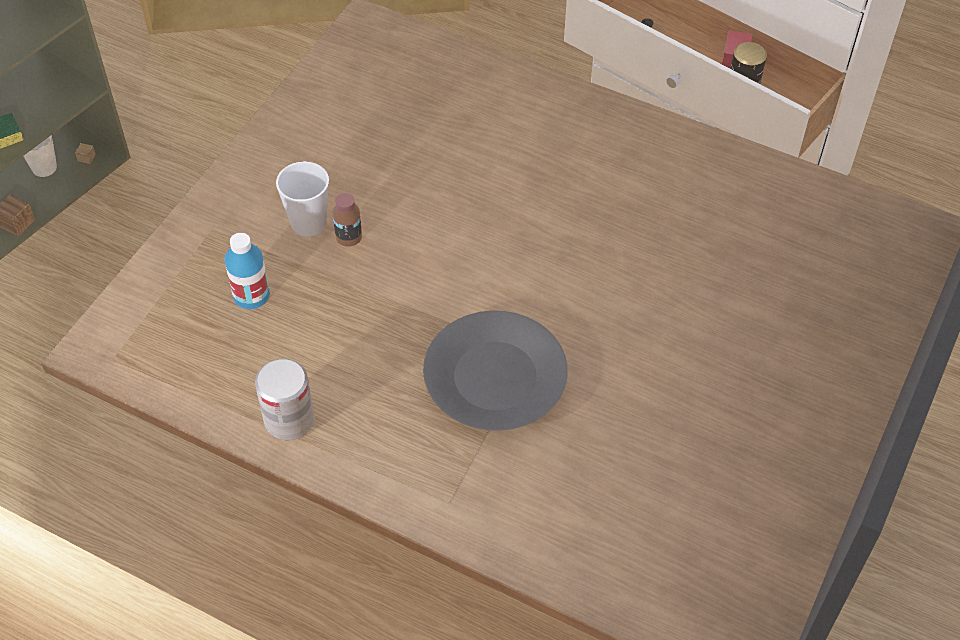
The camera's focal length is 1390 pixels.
### I'd like to know the distance between the cup located at [304, 196] and the spot at pixel [346, 210].
~0.12 m

### I'd like to know the distance between the plate located at [495, 370] and the spot at pixel [282, 344].
~0.33 m

### I'd like to know the distance between the bottle located at [347, 220] and the can located at [285, 399].
~0.37 m

### I'd like to know the distance between the spot at pixel [278, 500] and the spot at pixel [274, 22].
~1.35 m

